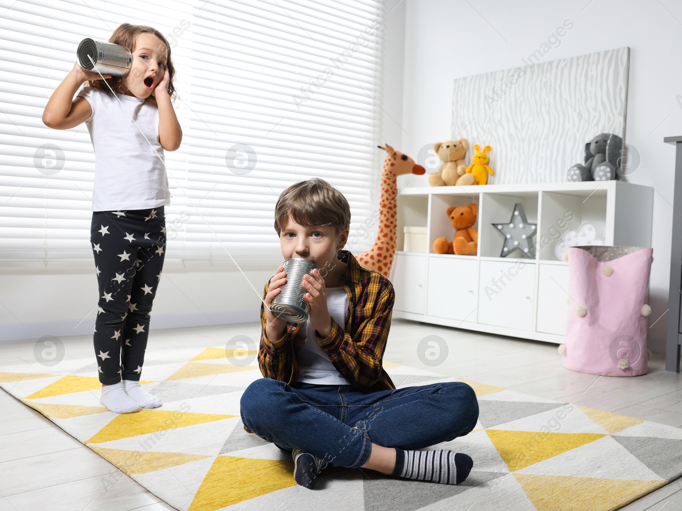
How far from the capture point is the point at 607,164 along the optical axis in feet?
8.13

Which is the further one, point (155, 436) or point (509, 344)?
point (509, 344)

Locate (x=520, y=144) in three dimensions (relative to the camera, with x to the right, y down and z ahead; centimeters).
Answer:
(90, -56, 299)

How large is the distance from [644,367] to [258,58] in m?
2.22

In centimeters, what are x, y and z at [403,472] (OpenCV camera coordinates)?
(11, 38, 104)

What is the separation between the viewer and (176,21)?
2.71m

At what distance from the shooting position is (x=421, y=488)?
103 cm

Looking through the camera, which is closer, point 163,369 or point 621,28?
point 163,369

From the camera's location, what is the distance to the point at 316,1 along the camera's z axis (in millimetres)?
3253

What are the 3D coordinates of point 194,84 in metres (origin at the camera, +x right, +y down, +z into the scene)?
(-0.68, -0.79, 2.74)

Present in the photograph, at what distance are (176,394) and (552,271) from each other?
1.66 meters

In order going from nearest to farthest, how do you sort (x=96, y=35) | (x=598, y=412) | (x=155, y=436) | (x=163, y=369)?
(x=155, y=436) → (x=598, y=412) → (x=163, y=369) → (x=96, y=35)

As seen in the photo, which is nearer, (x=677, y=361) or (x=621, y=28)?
(x=677, y=361)

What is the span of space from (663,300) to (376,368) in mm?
1895

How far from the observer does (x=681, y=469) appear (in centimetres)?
114

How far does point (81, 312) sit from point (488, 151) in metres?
2.11

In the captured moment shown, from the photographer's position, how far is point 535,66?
9.62ft

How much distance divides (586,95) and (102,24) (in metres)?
2.14

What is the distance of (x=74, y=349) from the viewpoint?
2137mm

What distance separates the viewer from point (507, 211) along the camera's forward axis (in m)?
2.92

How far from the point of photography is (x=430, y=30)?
138 inches

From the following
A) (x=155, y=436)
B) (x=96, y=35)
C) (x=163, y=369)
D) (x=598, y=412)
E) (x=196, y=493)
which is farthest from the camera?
(x=96, y=35)

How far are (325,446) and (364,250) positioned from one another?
2.56 meters
